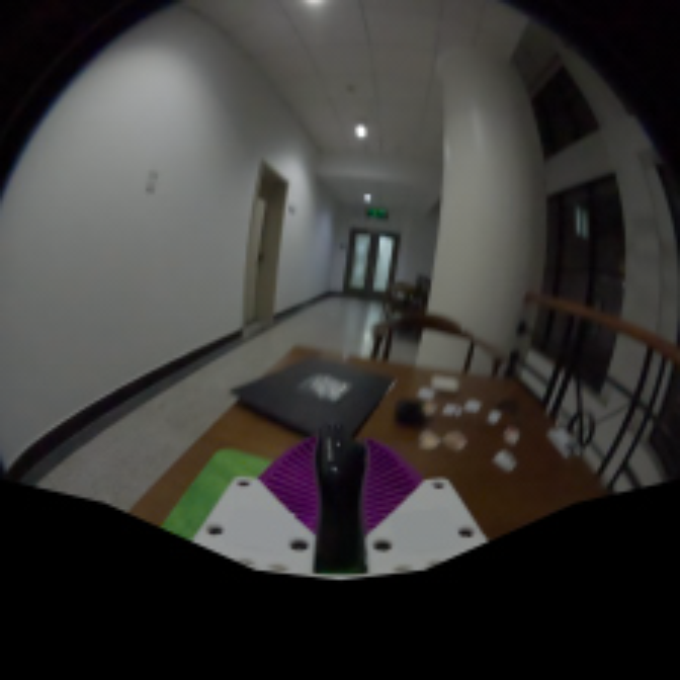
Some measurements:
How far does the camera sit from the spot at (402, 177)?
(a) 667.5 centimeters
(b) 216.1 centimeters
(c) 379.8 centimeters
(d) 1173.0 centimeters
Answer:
c
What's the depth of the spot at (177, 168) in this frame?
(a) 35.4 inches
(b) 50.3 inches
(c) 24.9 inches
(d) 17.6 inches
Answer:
b
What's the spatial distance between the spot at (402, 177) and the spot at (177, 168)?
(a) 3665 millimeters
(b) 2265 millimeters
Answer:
a
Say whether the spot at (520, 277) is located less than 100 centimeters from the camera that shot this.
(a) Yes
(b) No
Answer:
b
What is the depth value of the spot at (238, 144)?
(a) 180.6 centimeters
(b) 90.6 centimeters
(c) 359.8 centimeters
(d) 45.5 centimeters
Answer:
a
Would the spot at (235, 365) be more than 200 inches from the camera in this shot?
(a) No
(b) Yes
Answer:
a
